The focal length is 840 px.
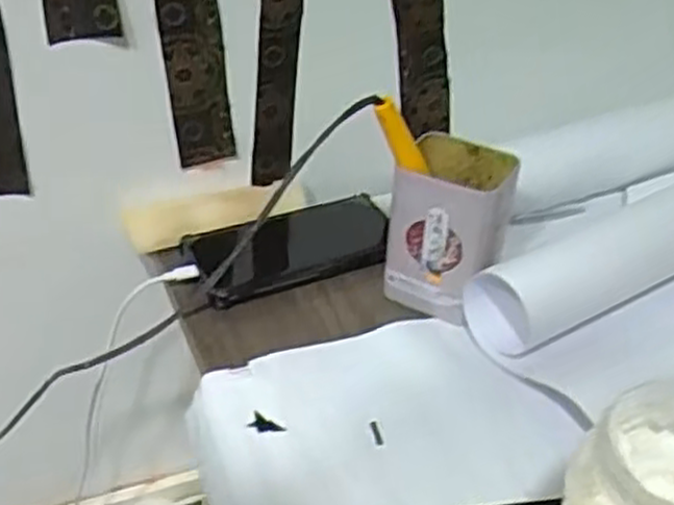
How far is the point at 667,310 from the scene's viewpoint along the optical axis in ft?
1.984

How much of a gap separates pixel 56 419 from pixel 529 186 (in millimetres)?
460

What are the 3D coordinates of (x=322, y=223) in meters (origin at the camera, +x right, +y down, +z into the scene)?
(-0.012, -0.025, 0.704)

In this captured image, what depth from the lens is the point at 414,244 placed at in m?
0.580

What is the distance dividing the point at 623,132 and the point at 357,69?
23.5 centimetres

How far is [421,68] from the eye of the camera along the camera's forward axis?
0.677m

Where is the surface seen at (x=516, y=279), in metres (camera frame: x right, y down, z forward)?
(0.119, 0.018, 0.558)

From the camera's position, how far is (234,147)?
657mm

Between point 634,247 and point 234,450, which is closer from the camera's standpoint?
point 234,450

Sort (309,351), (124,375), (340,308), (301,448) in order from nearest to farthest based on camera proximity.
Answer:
(301,448)
(309,351)
(340,308)
(124,375)

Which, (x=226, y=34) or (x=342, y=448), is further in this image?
(x=226, y=34)

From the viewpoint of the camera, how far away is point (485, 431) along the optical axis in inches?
20.91

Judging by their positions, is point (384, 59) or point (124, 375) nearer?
point (384, 59)

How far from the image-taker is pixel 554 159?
0.695 m

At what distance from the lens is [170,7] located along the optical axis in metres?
0.578

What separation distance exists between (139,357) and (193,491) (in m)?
0.214

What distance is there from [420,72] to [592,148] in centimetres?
15.9

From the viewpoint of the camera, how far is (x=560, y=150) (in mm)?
695

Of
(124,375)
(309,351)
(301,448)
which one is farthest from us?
(124,375)

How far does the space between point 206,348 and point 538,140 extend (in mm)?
322

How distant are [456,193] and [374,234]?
0.169 metres

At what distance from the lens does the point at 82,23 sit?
54.9cm

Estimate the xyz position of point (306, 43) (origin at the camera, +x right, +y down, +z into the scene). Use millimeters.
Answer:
(-23, -158, 627)
